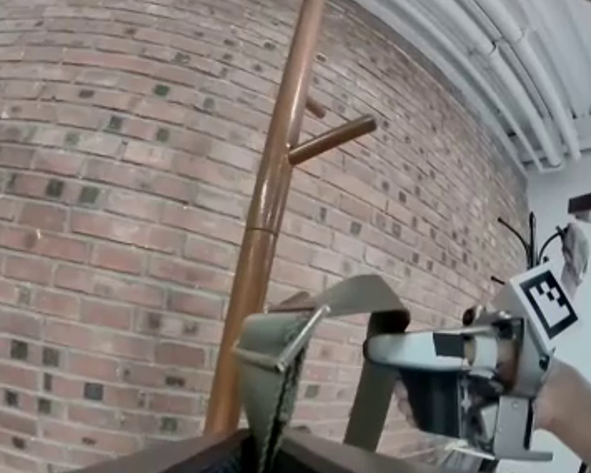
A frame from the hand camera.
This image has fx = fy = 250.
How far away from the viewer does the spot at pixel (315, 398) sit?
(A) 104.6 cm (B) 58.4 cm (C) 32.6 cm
(B) 58.4 cm

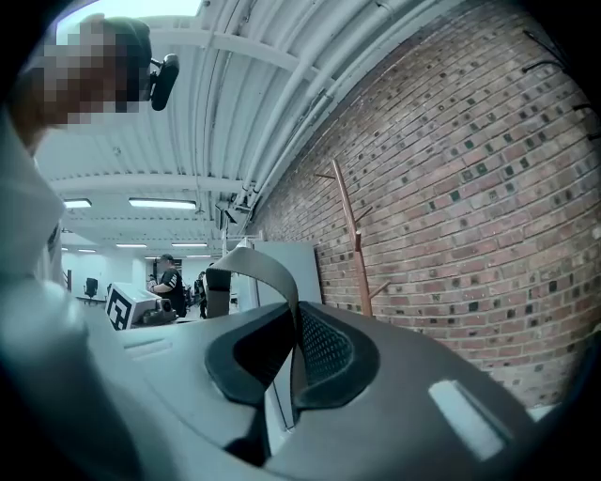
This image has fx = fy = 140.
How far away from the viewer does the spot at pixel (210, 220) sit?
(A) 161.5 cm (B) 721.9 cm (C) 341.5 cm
(C) 341.5 cm

